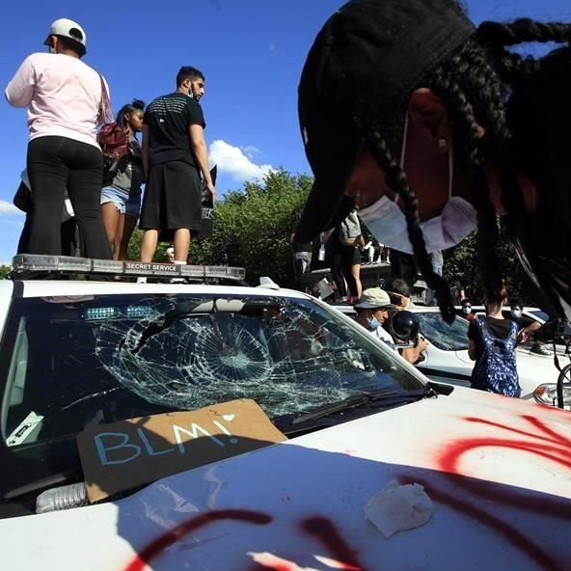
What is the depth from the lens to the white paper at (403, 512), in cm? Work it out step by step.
Opposite edges: (369, 522), (423, 486)
Real span across the view ≈ 14.4 cm
Span in the image = √((423 − 369)² + (522 − 486)²) = 65 px
Focal length ≈ 550 px
Distance = focal length × real span / span in the image = 550 × 14.4 / 65 = 121.8 cm
